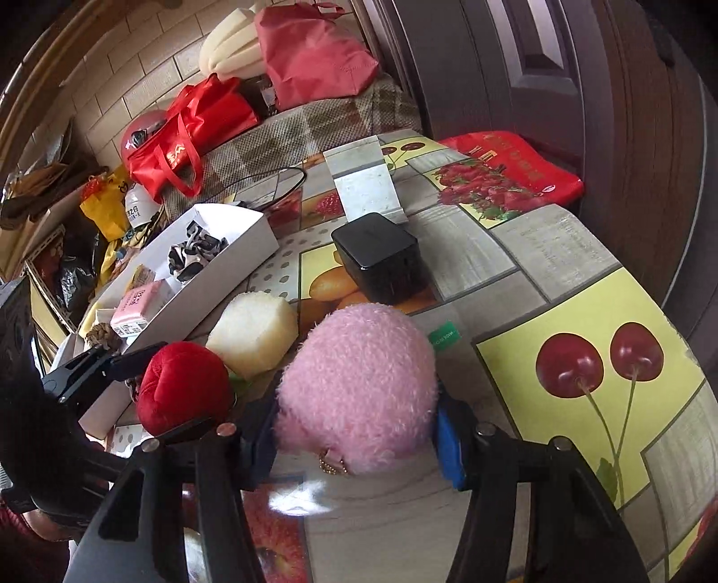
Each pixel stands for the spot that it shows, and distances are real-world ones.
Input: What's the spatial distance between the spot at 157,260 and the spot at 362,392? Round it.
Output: 44 cm
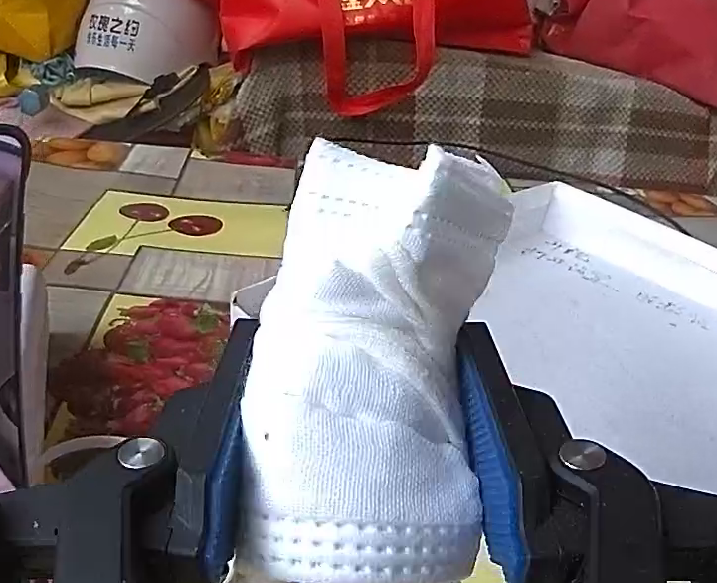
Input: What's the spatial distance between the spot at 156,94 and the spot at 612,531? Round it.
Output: 76 cm
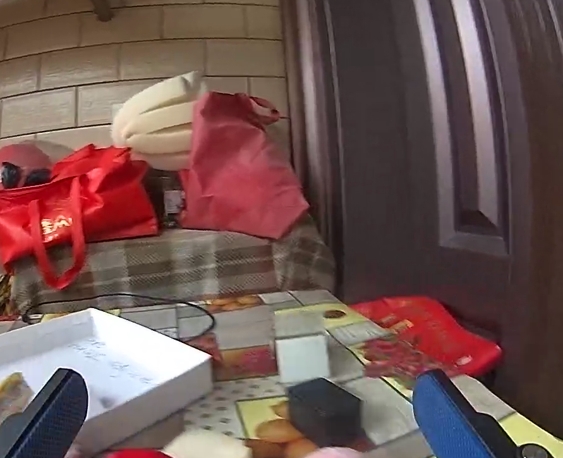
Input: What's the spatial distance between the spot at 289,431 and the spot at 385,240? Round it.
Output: 64 cm
